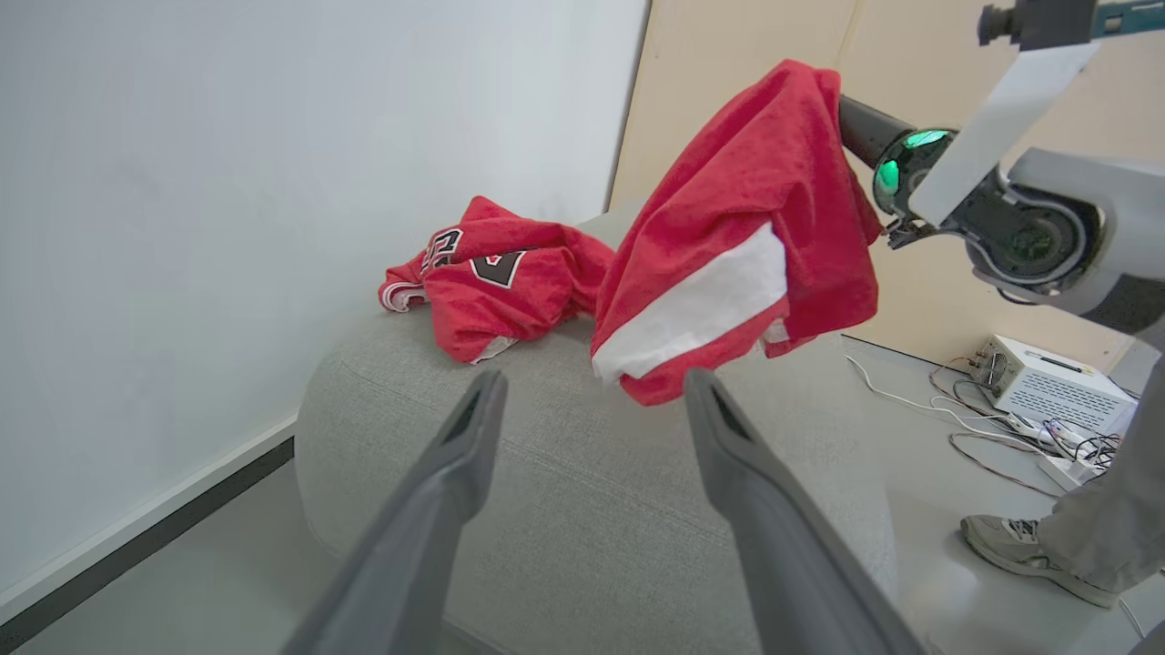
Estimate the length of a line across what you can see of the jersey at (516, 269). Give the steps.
Physical size ≈ 15.9 cm
Opposite edges: (435, 338), (568, 226)
Size in pixels = √((568 - 435)² + (338 - 226)²) = 174 px
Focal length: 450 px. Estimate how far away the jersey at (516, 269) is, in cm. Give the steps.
Distance from the camera = focal length × physical size / size in pixels = 450 × 15.9 / 174 = 41.1 cm
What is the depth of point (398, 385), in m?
0.387
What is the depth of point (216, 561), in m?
0.533
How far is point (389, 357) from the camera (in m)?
0.405
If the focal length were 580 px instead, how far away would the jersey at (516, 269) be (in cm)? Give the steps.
Distance from the camera = focal length × physical size / size in pixels = 580 × 15.9 / 174 = 53.0 cm
